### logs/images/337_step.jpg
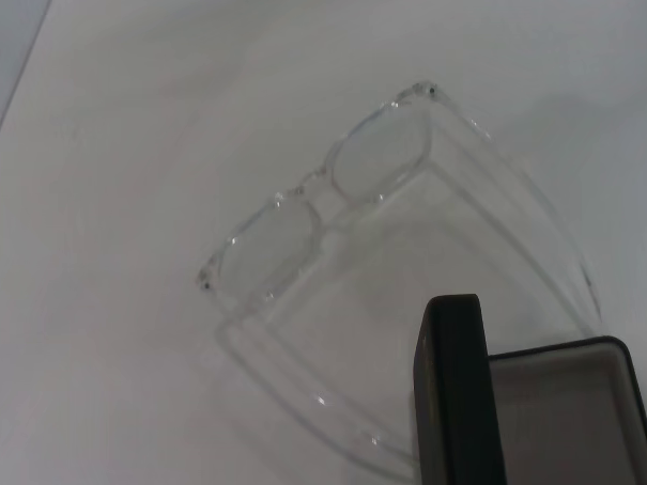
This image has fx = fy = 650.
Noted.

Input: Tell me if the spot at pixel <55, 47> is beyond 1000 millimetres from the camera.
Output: no
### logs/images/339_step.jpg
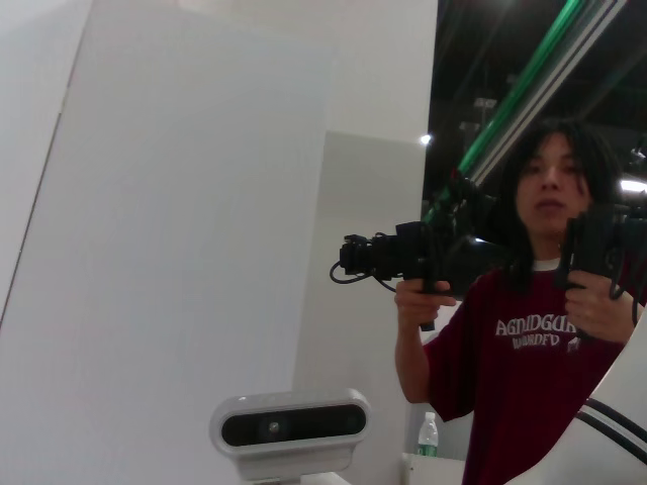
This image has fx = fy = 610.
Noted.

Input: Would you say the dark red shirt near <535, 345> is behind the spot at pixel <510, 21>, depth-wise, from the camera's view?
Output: no
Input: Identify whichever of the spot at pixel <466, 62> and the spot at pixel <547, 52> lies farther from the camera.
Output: the spot at pixel <466, 62>
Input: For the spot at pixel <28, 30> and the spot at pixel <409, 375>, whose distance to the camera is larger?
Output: the spot at pixel <409, 375>
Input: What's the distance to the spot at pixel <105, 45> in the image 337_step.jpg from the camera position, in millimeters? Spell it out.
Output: five hundred twenty-eight millimetres
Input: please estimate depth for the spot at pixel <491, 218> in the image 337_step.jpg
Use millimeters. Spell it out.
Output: three hundred fifty millimetres
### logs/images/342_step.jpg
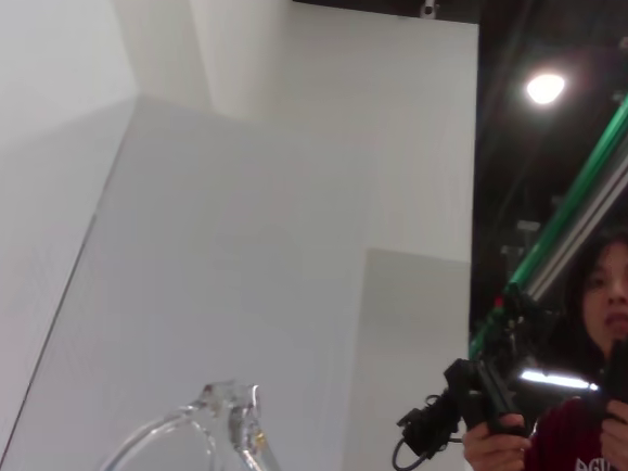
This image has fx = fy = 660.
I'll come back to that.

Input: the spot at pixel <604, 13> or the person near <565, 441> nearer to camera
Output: the person near <565, 441>
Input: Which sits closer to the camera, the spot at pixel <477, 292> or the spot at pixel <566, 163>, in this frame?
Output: the spot at pixel <566, 163>
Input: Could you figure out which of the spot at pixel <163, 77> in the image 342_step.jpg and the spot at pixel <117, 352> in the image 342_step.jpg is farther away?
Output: the spot at pixel <163, 77> in the image 342_step.jpg
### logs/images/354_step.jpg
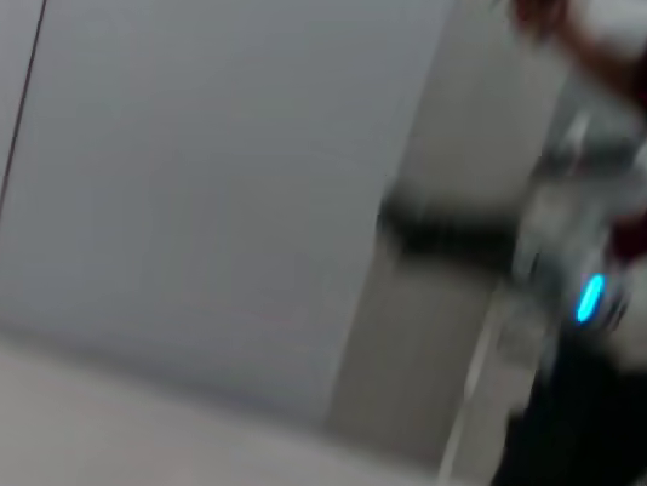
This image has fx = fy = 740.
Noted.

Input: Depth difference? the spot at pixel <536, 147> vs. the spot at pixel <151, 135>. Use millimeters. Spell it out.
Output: one thousand forty-three millimetres
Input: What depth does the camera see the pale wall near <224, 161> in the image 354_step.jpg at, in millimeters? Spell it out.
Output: seven hundred seventy millimetres
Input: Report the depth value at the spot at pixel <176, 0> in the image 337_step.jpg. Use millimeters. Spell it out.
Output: five hundred thirty millimetres
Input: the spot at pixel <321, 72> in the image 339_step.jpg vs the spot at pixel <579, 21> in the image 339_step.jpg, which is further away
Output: the spot at pixel <579, 21> in the image 339_step.jpg
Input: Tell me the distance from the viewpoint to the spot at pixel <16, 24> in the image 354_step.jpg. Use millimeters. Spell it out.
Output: six hundred sixty-seven millimetres
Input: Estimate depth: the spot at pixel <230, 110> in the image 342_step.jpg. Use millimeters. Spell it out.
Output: one thousand seven hundred thirteen millimetres
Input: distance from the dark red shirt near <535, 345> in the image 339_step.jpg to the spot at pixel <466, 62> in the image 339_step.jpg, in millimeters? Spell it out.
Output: four thousand two hundred eighty-six millimetres
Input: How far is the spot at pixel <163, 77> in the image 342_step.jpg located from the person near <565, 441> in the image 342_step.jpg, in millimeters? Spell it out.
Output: eight hundred eighty-three millimetres
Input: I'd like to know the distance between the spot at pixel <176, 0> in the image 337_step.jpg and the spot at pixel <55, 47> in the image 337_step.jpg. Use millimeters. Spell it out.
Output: one hundred nine millimetres
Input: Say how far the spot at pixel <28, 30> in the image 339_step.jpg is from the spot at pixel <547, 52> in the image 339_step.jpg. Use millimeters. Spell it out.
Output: three thousand six hundred fifty-five millimetres
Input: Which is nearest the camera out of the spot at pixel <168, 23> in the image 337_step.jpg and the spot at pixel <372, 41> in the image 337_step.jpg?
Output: the spot at pixel <372, 41> in the image 337_step.jpg
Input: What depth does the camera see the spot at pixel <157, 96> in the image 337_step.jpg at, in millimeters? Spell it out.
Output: four hundred eighty-one millimetres
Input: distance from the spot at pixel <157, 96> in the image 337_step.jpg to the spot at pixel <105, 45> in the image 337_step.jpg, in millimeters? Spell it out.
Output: eighty-nine millimetres
